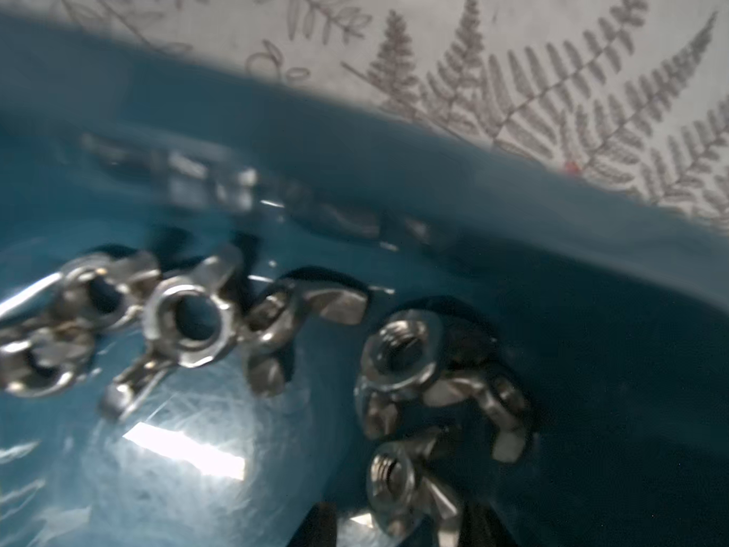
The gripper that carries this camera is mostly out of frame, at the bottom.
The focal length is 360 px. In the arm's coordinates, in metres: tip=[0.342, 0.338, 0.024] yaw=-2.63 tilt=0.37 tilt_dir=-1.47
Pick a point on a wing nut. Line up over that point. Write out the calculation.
Wing nut: pixel (449, 537)
Going straight down, the gripper lands at: (401, 523)
Gap right in the picture: about 0.010 m
Gap up in the picture: about 0.001 m
Picture right, in the arm's axes = (cos(yaw), sin(yaw)) = (cos(-2.63), sin(-2.63)) = (-0.872, -0.490)
Picture up, in the arm's axes = (-sin(yaw), cos(yaw)) = (0.490, -0.872)
Move = gap right * picture right + gap up * picture up = 0.010 * (-0.872, -0.490) + 0.001 * (0.490, -0.872) = (-0.008, -0.006) m
New position = tip + move = (0.342, 0.338) + (-0.008, -0.006) = (0.334, 0.332) m
Length of the move = sqrt((-0.008)^2 + (-0.006)^2) = 0.010 m
Lined up to begin with (within 0.02 m)? 0.010 < 0.02, so yes
